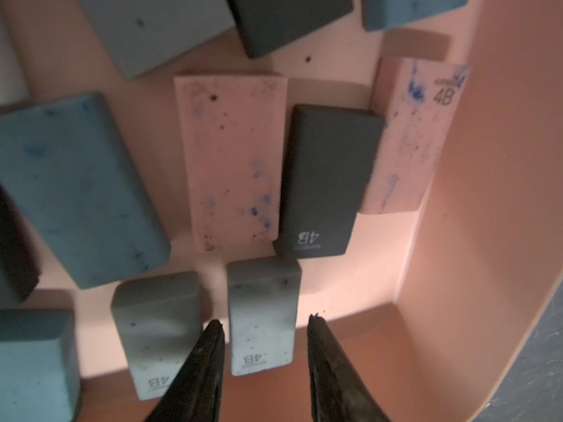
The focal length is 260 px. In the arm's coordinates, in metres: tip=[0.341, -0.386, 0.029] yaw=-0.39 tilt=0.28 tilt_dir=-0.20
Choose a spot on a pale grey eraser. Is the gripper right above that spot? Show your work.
Pale grey eraser: pixel (263, 280)
Spot straight below the gripper: (266, 337)
Gap right in the image ≈ -0.001 m
Gap up in the image ≈ 0.027 m
Image right, in the arm's axes = (cos(yaw), sin(yaw)) = (cos(-0.39), sin(-0.39)) = (0.925, -0.380)
Image up, in the arm's axes = (-sin(yaw), cos(yaw)) = (0.380, 0.925)
Move = gap right × image right + gap up × image up = -0.001 × (0.925, -0.380) + 0.027 × (0.380, 0.925) = (0.009, 0.025) m
Target = tip + move = (0.341, -0.386) + (0.009, 0.025) = (0.350, -0.361) m
Distance to move = √(0.009² + 0.025²) = 0.027 m
Lined up (within 0.02 m)? 0.027 ≥ 0.02, so no
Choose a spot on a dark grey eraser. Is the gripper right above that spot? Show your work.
Dark grey eraser: pixel (334, 137)
Spot straight below the gripper: (266, 337)
Gap right in the image ≈ 0.017 m
Gap up in the image ≈ 0.069 m
Image right, in the arm's axes = (cos(yaw), sin(yaw)) = (cos(-0.39), sin(-0.39)) = (0.925, -0.380)
Image up, in the arm's axes = (-sin(yaw), cos(yaw)) = (0.380, 0.925)
Move = gap right × image right + gap up × image up = 0.017 × (0.925, -0.380) + 0.069 × (0.380, 0.925) = (0.042, 0.057) m
Target = tip + move = (0.341, -0.386) + (0.042, 0.057) = (0.383, -0.329) m
Distance to move = √(0.042² + 0.057²) = 0.071 m
Lined up (within 0.02 m)? 0.071 ≥ 0.02, so no
